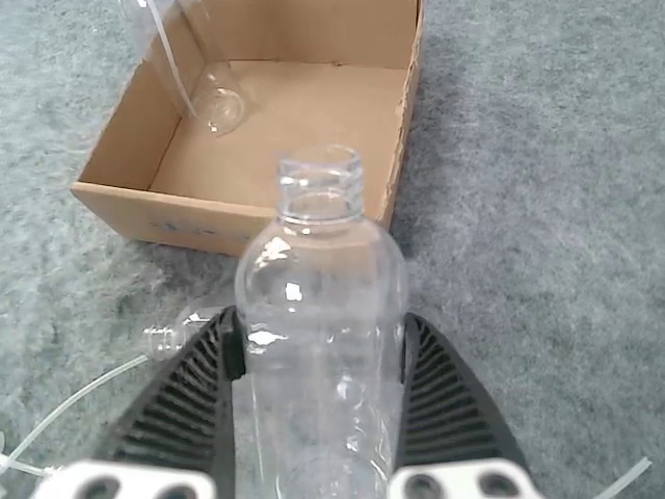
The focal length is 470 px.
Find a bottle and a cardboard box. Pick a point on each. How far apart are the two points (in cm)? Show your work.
Bottle: at (330, 385), depth ≈ 12.7 cm
Cardboard box: at (326, 68), depth ≈ 31.2 cm
Gap in the image plane ≈ 15.8 cm
Depth gap = 31.2 − 12.7 = 18.5 cm
Distance = √(gap in the image plane² + depth gap²) = √(15.8² + 18.5²) = 24.3 cm
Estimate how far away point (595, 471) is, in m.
0.189
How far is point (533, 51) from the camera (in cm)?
29.0
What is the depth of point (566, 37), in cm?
29.1
